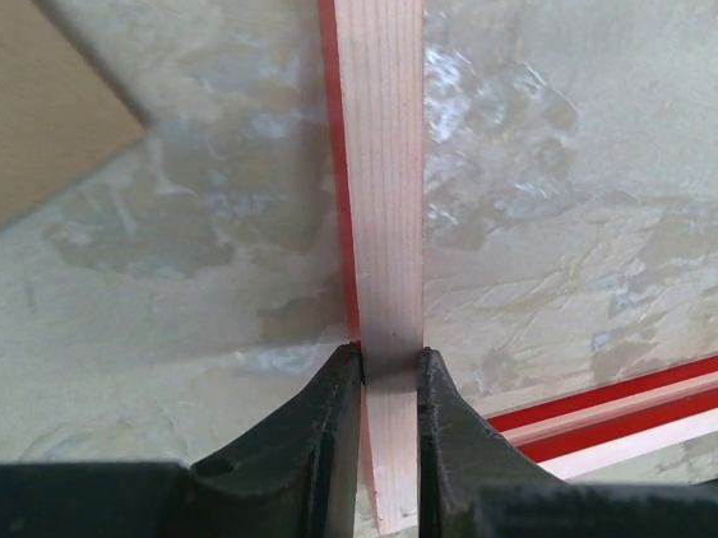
deeper object, point (x=344, y=479) vs point (x=475, y=458) - Point (x=344, y=479).
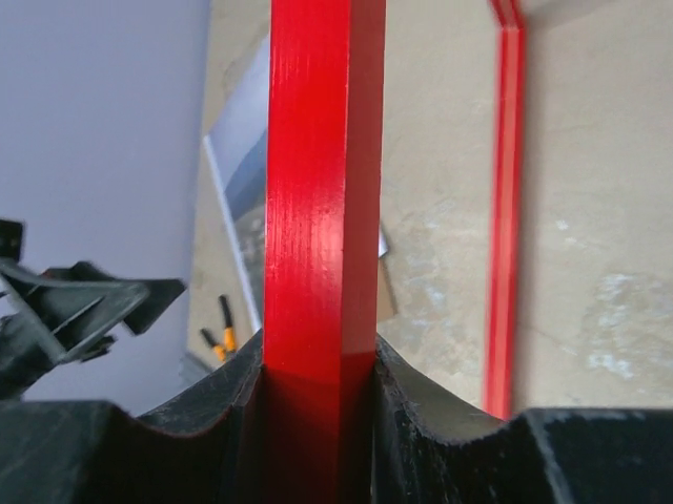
deeper object, point (x=263, y=124) vs point (x=332, y=116) - Point (x=263, y=124).
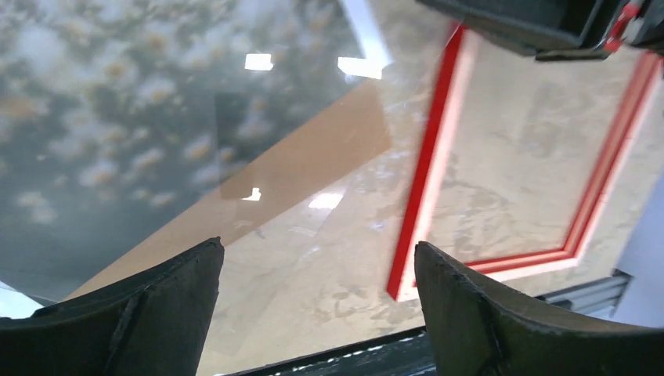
deeper object, point (x=341, y=159) vs point (x=595, y=99) - Point (x=595, y=99).
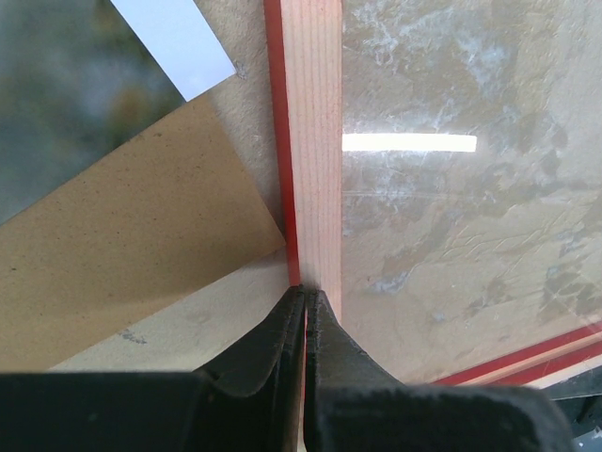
deeper object, point (x=321, y=340) vs point (x=200, y=154) - Point (x=200, y=154).
